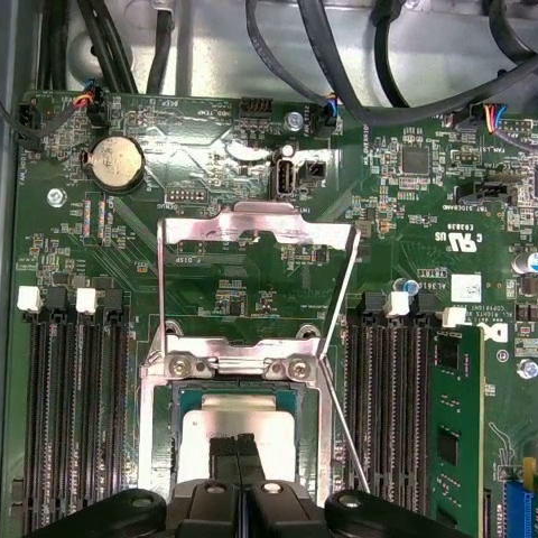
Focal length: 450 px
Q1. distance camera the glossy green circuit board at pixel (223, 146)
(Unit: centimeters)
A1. 18.1 centimeters.

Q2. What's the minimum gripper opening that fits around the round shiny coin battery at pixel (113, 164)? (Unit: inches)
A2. 0.9 inches.

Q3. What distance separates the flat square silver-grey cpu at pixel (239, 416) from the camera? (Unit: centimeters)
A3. 16.7 centimeters.

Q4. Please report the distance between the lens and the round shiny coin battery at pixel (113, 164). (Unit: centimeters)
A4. 17.3 centimeters.

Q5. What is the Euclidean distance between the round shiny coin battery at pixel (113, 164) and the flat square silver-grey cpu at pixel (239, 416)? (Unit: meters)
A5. 0.108 meters.

